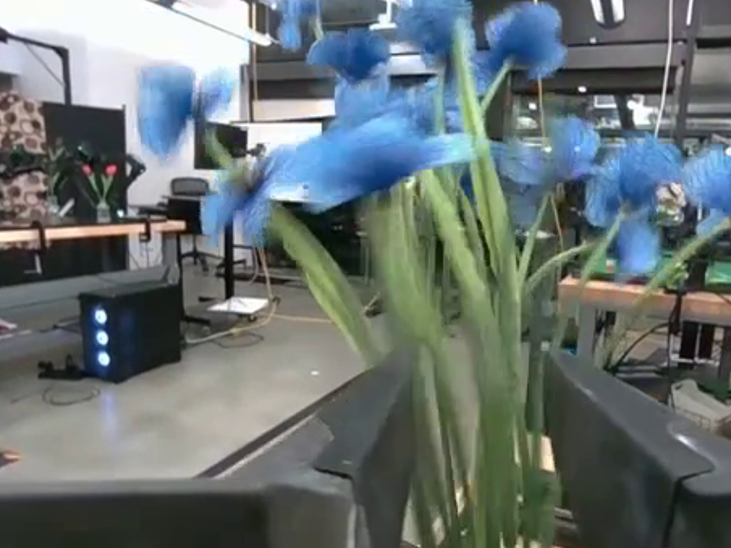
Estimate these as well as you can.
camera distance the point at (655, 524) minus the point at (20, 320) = -3.03 m
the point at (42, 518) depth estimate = 0.04 m
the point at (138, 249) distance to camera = 3.54 m
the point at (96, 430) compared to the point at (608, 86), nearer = the point at (96, 430)
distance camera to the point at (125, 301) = 2.97 m
